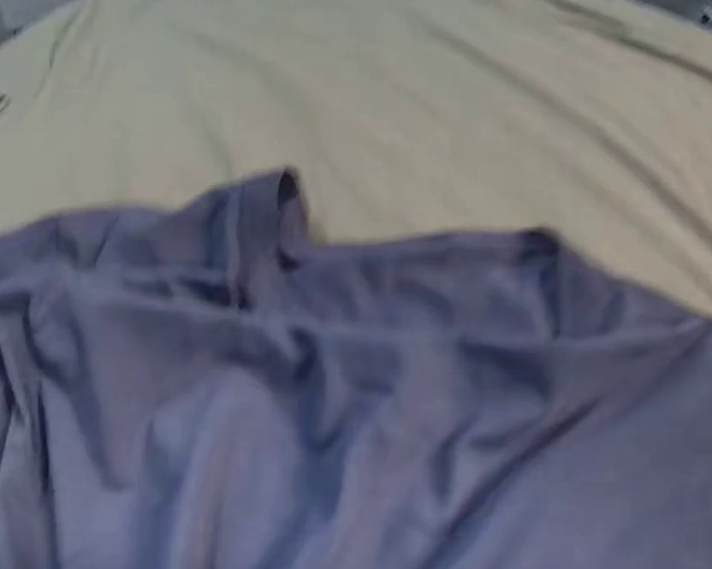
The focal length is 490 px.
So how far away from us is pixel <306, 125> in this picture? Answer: Pixel <306, 125> sits about 33.5 centimetres away.
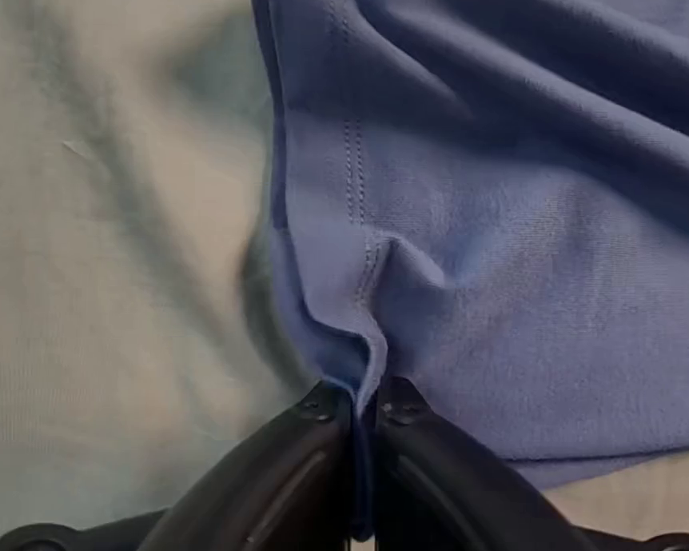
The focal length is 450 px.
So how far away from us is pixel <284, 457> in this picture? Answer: Pixel <284, 457> sits about 7.9 centimetres away.
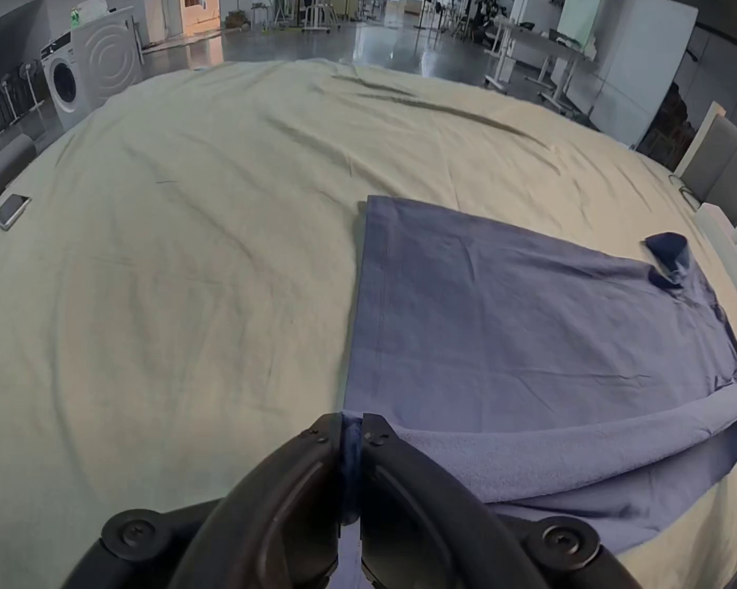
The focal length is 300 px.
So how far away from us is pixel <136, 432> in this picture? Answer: Pixel <136, 432> sits about 14.3 centimetres away.
